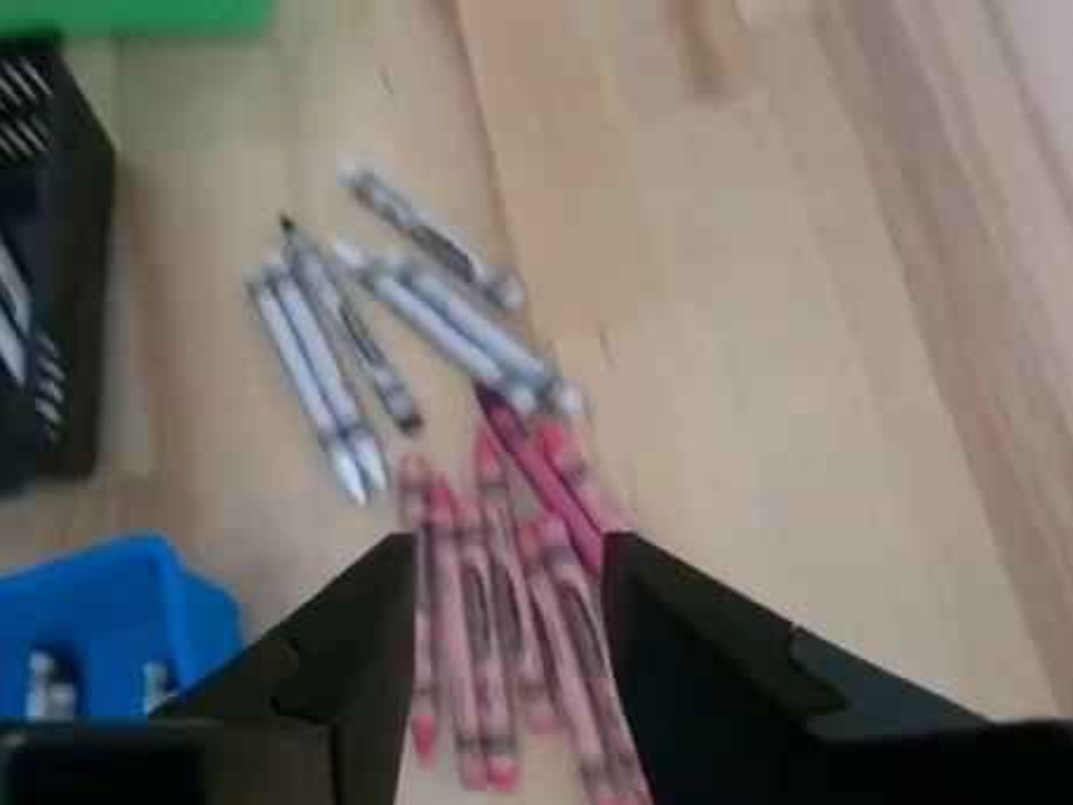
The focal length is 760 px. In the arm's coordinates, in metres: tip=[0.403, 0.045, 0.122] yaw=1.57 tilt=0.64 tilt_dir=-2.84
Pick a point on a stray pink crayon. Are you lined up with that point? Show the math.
Stray pink crayon: pixel (509, 580)
Where the gripper would land, going straight down: (567, 591)
Offset right in the image ≈ -0.017 m
Offset up in the image ≈ 0.004 m
Image right, in the arm's axes = (cos(yaw), sin(yaw)) = (cos(1.57), sin(1.57)) = (0.001, 1.000)
Image up, in the arm's axes = (-sin(yaw), cos(yaw)) = (-1.000, 0.001)
Move = offset right × image right + offset up × image up = -0.017 × (0.001, 1.000) + 0.004 × (-1.000, 0.001) = (-0.004, -0.017) m
Target = tip + move = (0.403, 0.045) + (-0.004, -0.017) = (0.399, 0.028) m
Distance to move = √((-0.004)² + (-0.017)²) = 0.017 m
Lined up (within 0.02 m)? 0.017 < 0.02, so yes
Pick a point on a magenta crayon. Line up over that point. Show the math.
Magenta crayon: pixel (457, 669)
Where the gripper would land, going straight down: (567, 591)
Offset right in the image ≈ -0.033 m
Offset up in the image ≈ -0.022 m
Image right, in the arm's axes = (cos(yaw), sin(yaw)) = (cos(1.57), sin(1.57)) = (0.001, 1.000)
Image up, in the arm's axes = (-sin(yaw), cos(yaw)) = (-1.000, 0.001)
Move = offset right × image right + offset up × image up = -0.033 × (0.001, 1.000) + (-0.022) × (-1.000, 0.001) = (0.022, -0.033) m
Target = tip + move = (0.403, 0.045) + (0.022, -0.033) = (0.425, 0.012) m
Distance to move = √(0.022² + (-0.033)²) = 0.040 m
Lined up before moving (within 0.02 m)? 0.040 ≥ 0.02, so no
